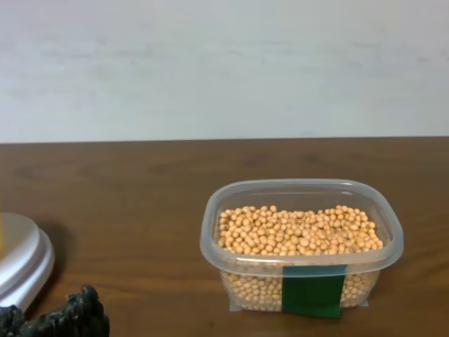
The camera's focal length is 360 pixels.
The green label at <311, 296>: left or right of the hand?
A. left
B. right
B
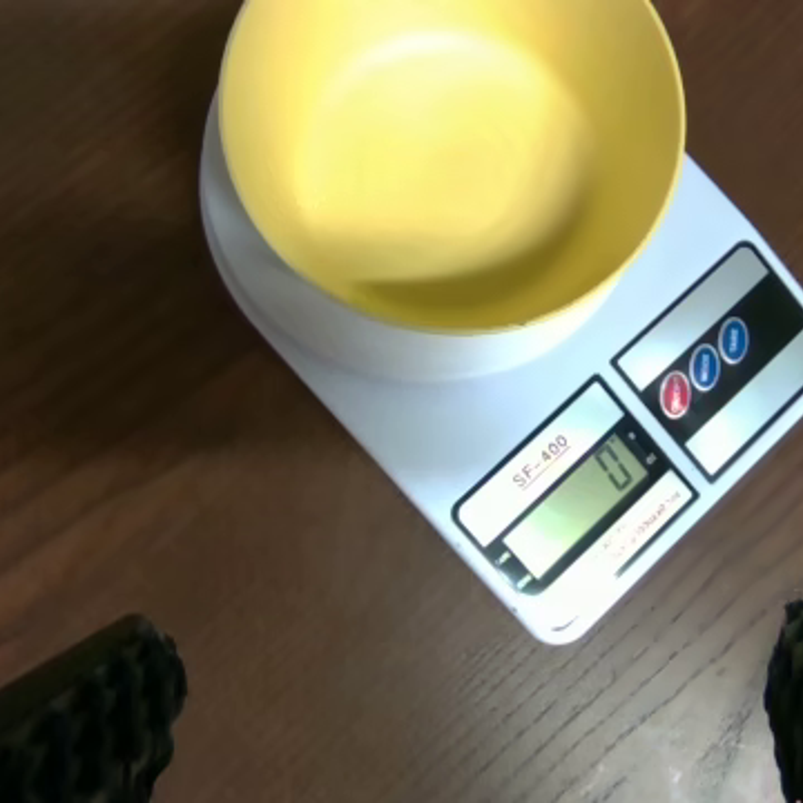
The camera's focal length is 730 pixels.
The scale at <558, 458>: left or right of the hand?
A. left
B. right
B
